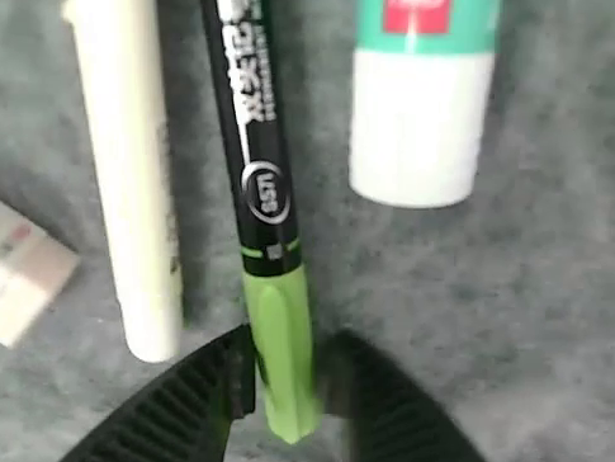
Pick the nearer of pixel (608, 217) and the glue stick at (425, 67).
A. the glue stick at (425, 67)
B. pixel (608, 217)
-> A. the glue stick at (425, 67)
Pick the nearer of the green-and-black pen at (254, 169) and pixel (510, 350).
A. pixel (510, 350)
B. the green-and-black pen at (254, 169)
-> B. the green-and-black pen at (254, 169)
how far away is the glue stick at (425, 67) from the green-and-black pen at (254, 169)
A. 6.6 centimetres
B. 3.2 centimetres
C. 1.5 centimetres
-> B. 3.2 centimetres
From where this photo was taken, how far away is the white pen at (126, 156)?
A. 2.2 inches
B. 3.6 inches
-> B. 3.6 inches
